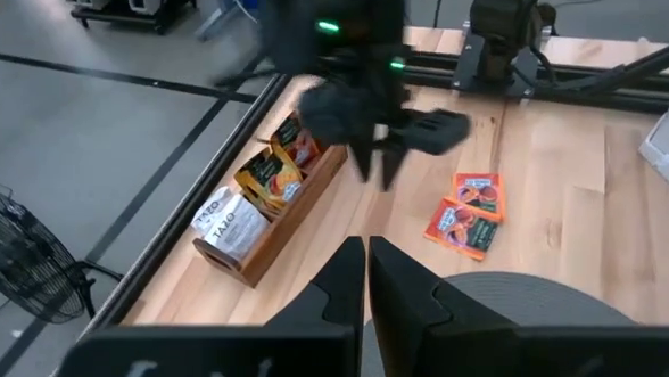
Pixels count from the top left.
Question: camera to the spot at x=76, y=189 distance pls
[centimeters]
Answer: ~188.7 centimeters.

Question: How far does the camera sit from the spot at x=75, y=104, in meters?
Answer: ~2.393 meters.

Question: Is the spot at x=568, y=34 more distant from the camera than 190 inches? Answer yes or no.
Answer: No.

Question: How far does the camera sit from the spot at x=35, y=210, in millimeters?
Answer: ~1835 millimeters.

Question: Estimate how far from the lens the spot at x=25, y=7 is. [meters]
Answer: ~3.544 meters.

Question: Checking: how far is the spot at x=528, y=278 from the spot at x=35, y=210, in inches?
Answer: ~88.1 inches.

